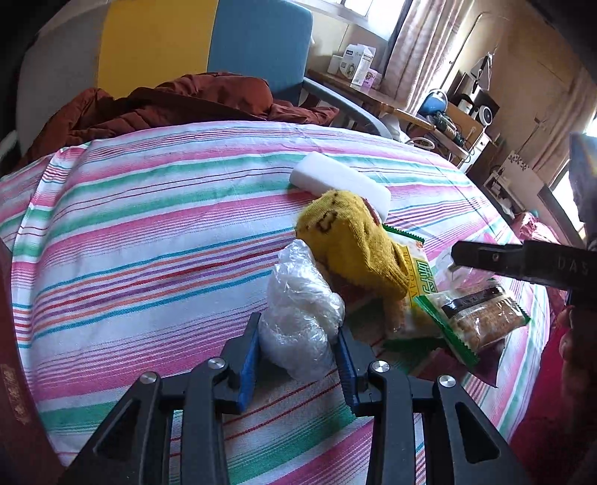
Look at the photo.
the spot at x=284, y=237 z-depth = 0.166m
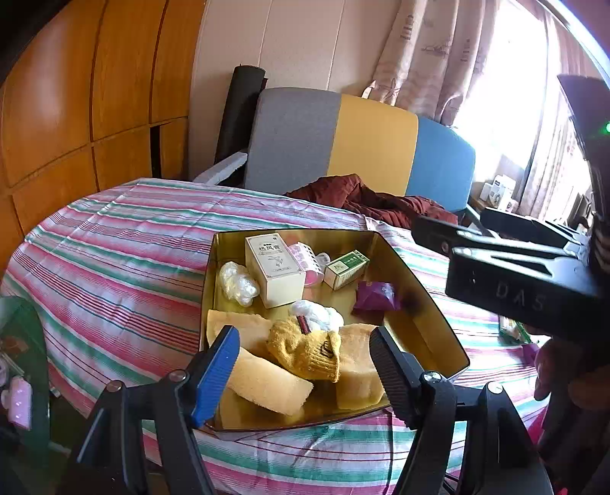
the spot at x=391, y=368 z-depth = 0.089m
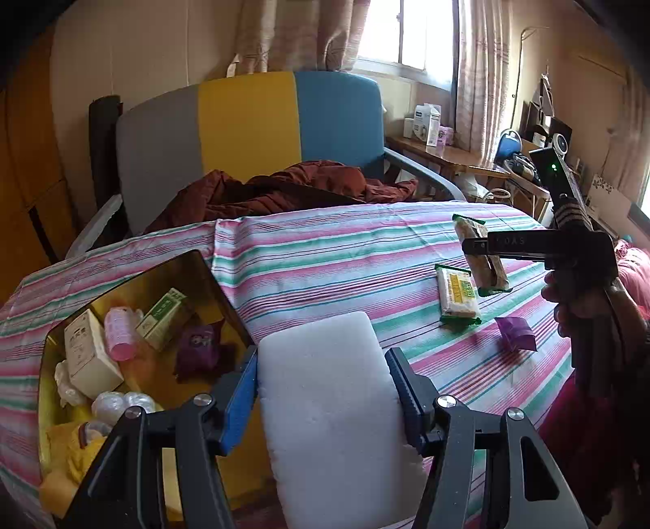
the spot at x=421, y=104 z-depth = 1.114m
